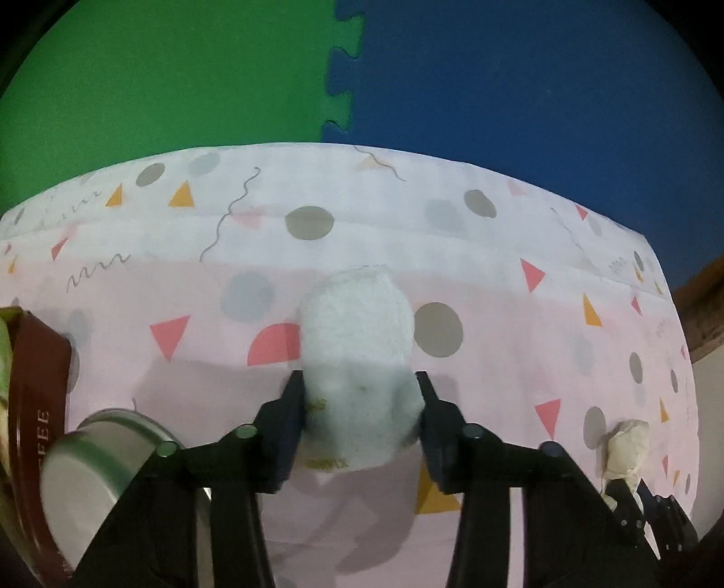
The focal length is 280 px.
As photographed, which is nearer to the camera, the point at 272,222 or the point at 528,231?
the point at 272,222

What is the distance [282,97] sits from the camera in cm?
18.4

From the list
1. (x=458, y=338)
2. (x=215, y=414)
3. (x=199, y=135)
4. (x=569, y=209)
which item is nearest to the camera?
(x=215, y=414)

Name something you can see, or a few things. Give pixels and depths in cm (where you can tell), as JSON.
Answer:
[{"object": "pink patterned tablecloth", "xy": [498, 272], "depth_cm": 17.8}, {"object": "brown tin", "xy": [36, 407]}, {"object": "cream cloth", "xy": [627, 446]}, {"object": "steel bowl", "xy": [100, 457]}, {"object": "white rolled cloth", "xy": [358, 344], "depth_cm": 10.5}]

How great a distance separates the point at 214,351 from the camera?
5.05 inches

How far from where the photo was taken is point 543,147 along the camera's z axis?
0.21m

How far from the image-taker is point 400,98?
0.19 meters

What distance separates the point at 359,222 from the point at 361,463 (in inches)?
5.61

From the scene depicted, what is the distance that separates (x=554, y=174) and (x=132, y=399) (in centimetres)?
41.8

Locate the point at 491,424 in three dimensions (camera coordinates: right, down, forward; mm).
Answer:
(72, 64, 131)

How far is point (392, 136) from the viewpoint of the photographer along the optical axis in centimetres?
22.3

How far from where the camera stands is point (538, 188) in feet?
0.80

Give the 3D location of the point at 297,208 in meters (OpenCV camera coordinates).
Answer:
(-0.043, -0.067, 0.177)

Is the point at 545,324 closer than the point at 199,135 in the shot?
Yes

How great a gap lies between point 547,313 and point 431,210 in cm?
11.5

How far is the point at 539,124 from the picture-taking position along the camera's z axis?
0.615ft

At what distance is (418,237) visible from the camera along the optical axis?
179 mm

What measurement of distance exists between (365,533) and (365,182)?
0.730ft
